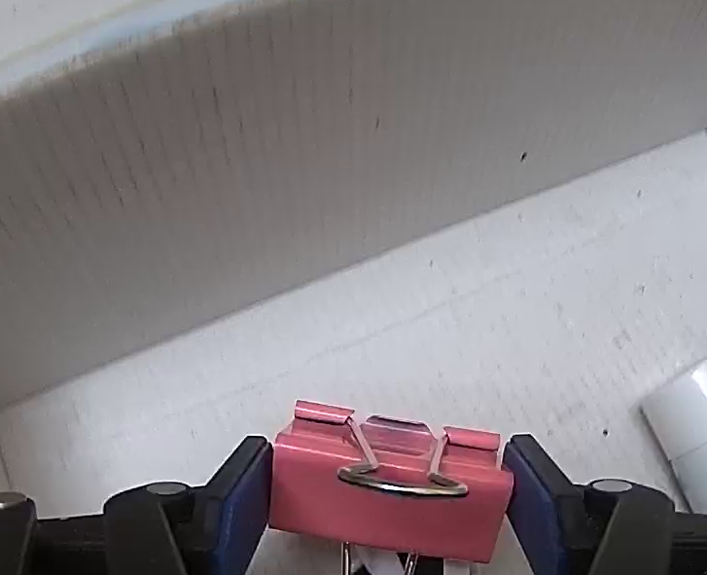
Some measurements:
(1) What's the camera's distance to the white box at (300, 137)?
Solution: 16.3 cm
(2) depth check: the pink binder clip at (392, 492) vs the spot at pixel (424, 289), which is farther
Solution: the spot at pixel (424, 289)
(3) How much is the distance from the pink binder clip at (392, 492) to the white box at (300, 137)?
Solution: 8.0 cm
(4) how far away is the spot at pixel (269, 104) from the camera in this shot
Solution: 15.0 cm
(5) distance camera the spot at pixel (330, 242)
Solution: 20.6 cm
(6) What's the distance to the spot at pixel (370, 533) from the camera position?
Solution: 14.6 cm
